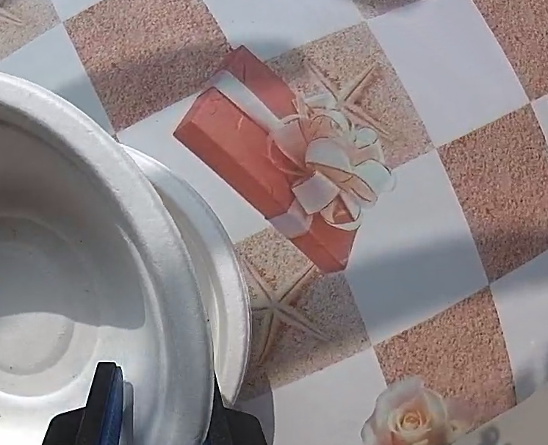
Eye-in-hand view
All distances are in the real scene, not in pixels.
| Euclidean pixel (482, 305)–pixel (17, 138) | 20.0 cm |
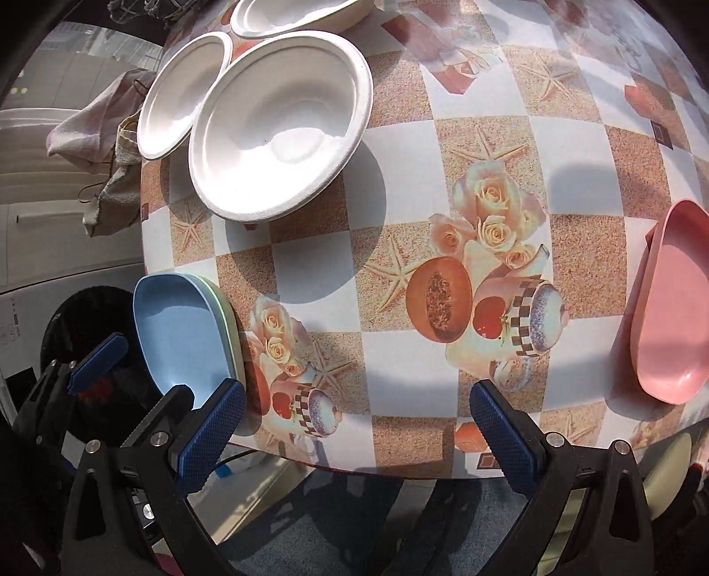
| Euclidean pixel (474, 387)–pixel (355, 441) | 10.7 cm |
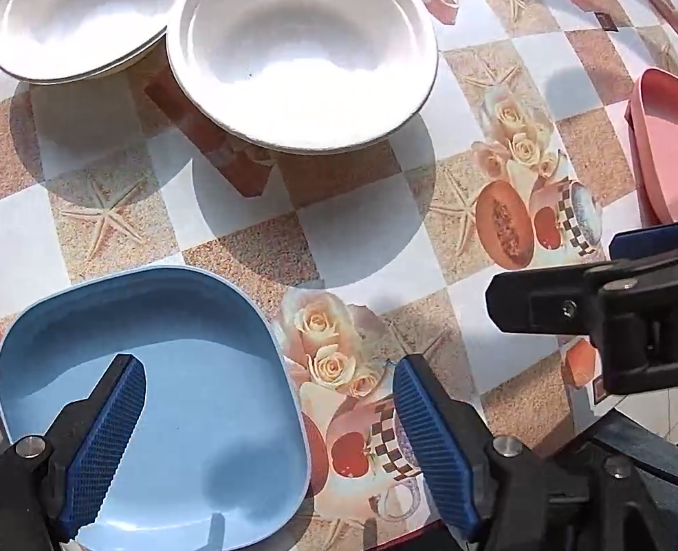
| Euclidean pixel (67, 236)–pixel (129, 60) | 10.0 cm |
